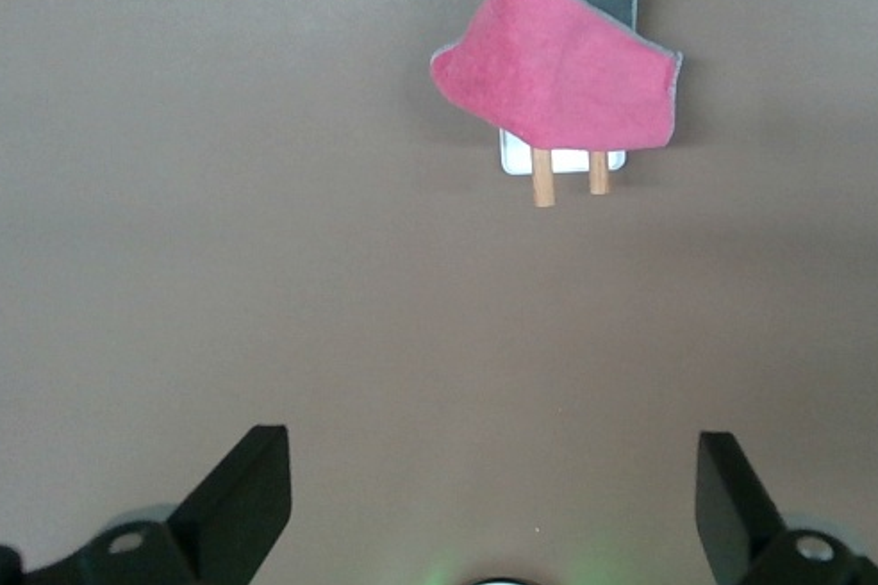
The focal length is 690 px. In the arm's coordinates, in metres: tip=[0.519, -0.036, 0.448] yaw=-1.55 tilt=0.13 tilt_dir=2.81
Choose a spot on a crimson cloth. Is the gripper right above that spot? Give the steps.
Crimson cloth: pixel (563, 75)
Spot straight below the gripper: (544, 200)
Gap right in the image ≈ 0.014 m
Gap up in the image ≈ 0.087 m
Image right, in the arm's axes = (cos(yaw), sin(yaw)) = (cos(-1.55), sin(-1.55)) = (0.021, -1.000)
Image up, in the arm's axes = (-sin(yaw), cos(yaw)) = (1.000, 0.021)
Move = gap right * image right + gap up * image up = 0.014 * (0.021, -1.000) + 0.087 * (1.000, 0.021) = (0.087, -0.012) m
Target = tip + move = (0.519, -0.036) + (0.087, -0.012) = (0.606, -0.048) m
Length of the move = sqrt(0.087^2 + (-0.012)^2) = 0.088 m
Lined up (within 0.02 m)? 0.088 >= 0.02, so no
